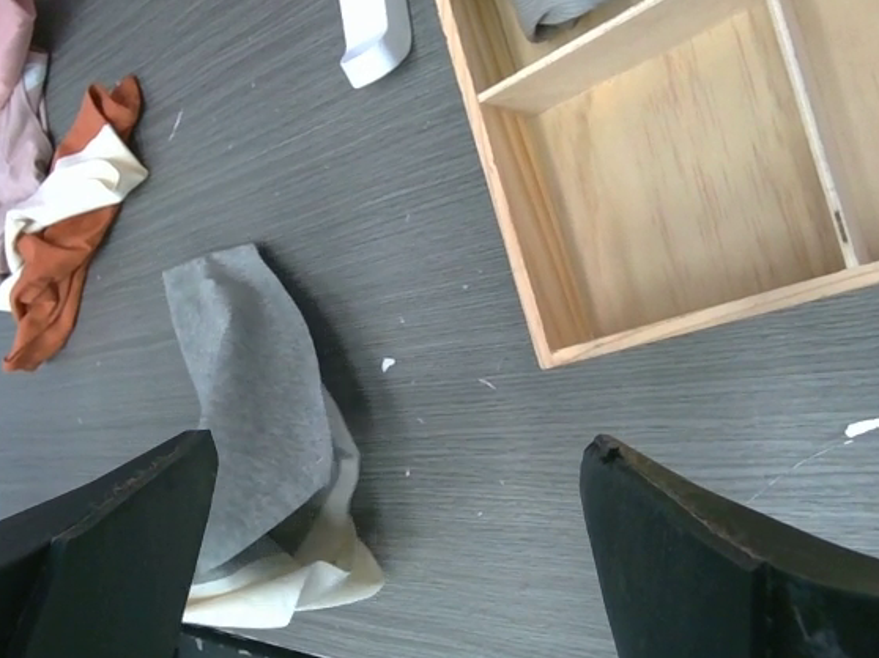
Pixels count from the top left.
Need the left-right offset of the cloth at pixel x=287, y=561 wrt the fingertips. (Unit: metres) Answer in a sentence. The left/right displacement of the cloth at pixel x=287, y=561 relative to the tool tip is 0.058 m left.
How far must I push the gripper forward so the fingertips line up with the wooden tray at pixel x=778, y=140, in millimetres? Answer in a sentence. To be level with the wooden tray at pixel x=778, y=140, the gripper must still advance 143 mm.
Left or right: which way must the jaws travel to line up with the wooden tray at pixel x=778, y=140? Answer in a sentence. The wooden tray at pixel x=778, y=140 is positioned to the gripper's right.
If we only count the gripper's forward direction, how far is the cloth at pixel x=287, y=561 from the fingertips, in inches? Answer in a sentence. Only counting the approach direction, the cloth at pixel x=287, y=561 is forward of the fingertip plane by 2.5 in.
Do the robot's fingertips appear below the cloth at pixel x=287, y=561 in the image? No.
